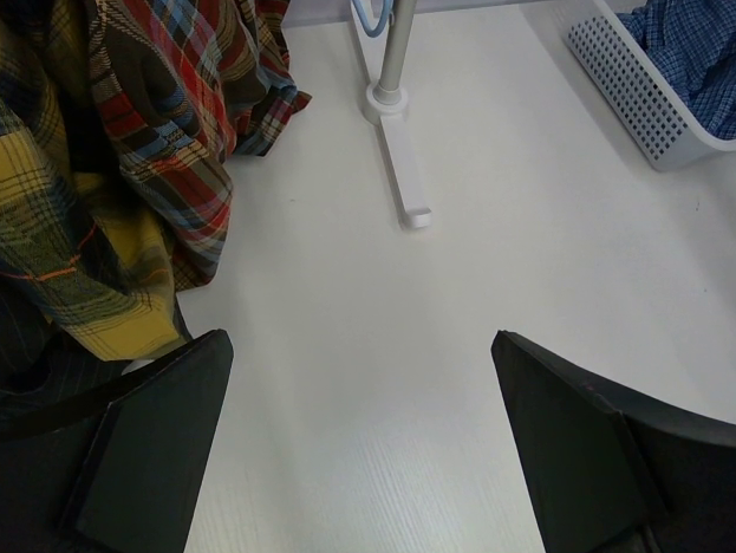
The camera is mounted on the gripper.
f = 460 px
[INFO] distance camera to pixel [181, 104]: 8.8 inches.
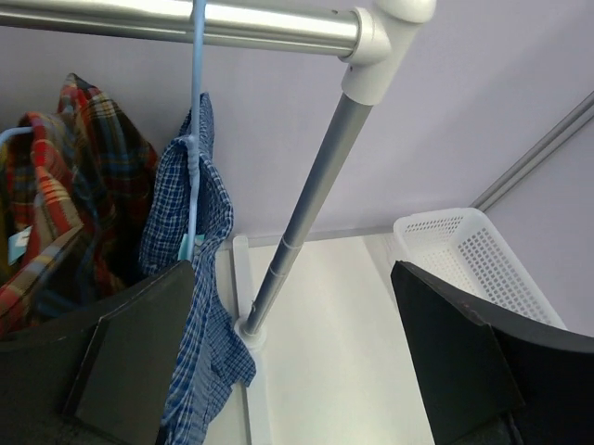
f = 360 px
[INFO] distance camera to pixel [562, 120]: 27.2 inches.
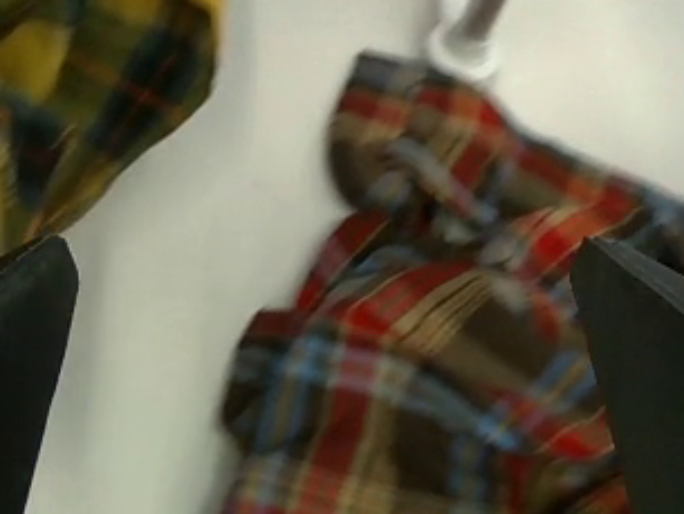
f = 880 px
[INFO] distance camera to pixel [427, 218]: 22.2 inches.
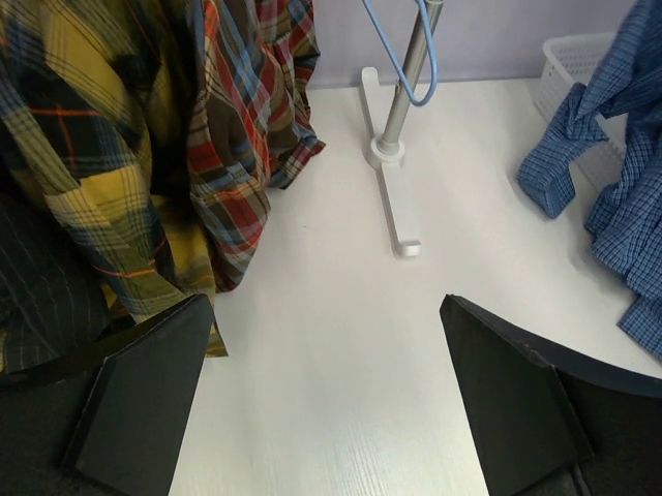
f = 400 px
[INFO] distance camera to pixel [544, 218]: 24.7 inches.
